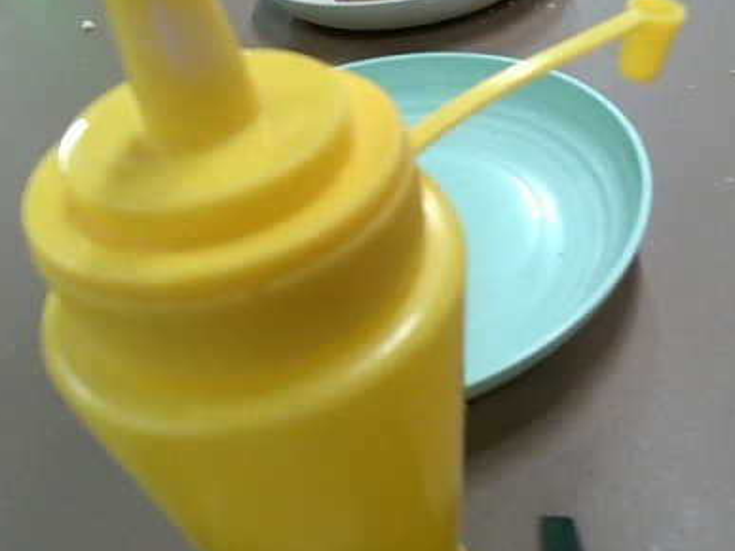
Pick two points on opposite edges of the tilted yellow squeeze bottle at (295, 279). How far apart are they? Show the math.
Real size ≈ 4.0 cm
Endpoints: (43, 308), (464, 261)
Apparent size = √((464 − 43)² + (308 − 261)²) = 424 px
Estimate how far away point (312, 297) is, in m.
0.063
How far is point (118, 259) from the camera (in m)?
0.061
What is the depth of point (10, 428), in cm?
24.7
